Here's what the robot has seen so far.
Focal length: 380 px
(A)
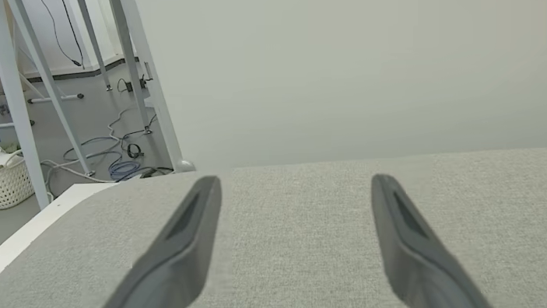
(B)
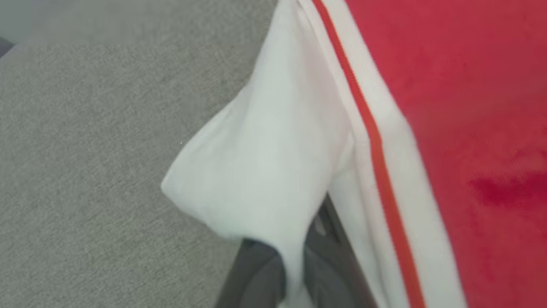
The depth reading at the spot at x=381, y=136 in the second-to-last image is 68 cm.
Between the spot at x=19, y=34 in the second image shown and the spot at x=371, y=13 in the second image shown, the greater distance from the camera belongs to the spot at x=19, y=34 in the second image shown.
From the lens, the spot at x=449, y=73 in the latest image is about 14 cm away.
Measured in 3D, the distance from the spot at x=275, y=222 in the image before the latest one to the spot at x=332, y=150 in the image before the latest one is 38 cm.
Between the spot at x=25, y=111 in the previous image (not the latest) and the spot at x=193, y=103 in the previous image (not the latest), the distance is 59 cm.
